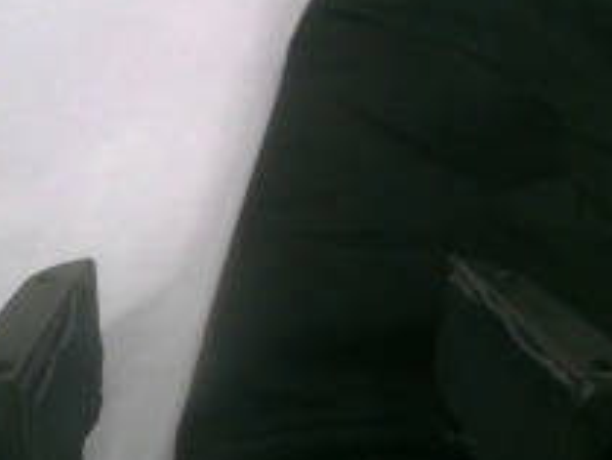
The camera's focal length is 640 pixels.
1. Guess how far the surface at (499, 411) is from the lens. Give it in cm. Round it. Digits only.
9
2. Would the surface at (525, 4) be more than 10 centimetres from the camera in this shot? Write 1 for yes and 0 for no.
1
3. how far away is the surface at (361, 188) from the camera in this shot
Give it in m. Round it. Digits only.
0.15
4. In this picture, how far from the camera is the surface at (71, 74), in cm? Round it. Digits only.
15
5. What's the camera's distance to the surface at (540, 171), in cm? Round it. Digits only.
18
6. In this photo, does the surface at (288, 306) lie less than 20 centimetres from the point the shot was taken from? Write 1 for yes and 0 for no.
1
